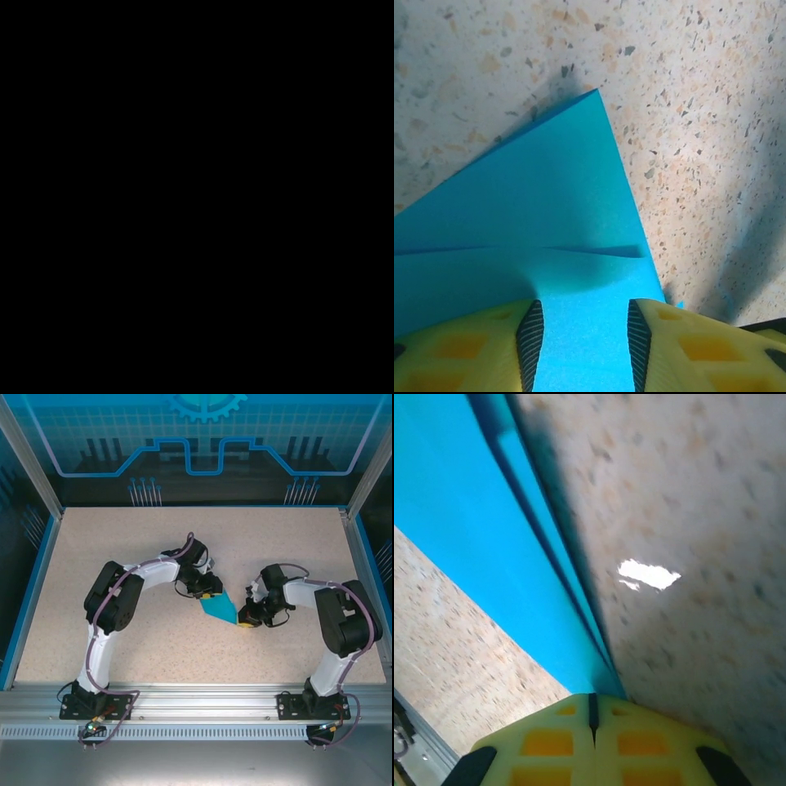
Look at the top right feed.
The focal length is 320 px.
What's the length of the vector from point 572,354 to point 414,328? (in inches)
roughly 2 inches
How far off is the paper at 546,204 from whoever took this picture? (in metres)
roughly 0.08 metres
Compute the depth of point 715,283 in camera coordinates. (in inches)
roughly 7 inches
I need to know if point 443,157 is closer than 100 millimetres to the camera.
yes
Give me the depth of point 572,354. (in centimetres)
roughly 11 centimetres
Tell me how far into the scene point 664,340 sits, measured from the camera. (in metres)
roughly 0.06 metres
